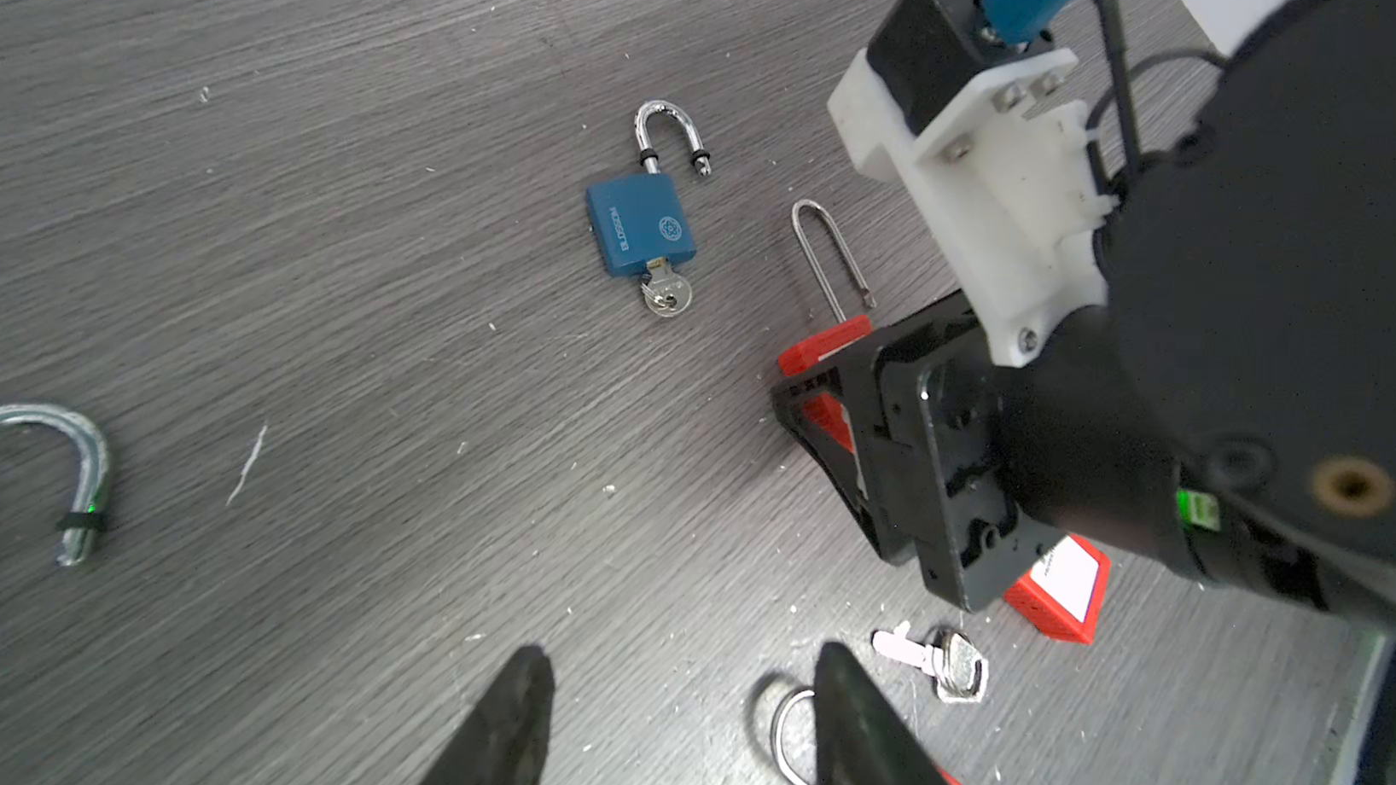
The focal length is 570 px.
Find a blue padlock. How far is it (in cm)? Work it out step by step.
Position in the image: (635, 211)
Edges: (586, 196), (682, 211)
Span in pixels = √((682 − 586)² + (211 − 196)²) = 97 px
Actual span ≈ 3.9 cm
Distance = focal length × actual span / span in pixels = 570 × 3.9 / 97 = 22.9 cm
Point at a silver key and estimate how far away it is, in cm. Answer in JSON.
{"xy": [948, 659], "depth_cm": 23.1}
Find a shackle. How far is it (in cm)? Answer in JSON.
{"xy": [89, 527], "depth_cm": 15.7}
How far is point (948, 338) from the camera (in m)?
0.153
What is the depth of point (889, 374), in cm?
14.9
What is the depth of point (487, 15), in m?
0.250
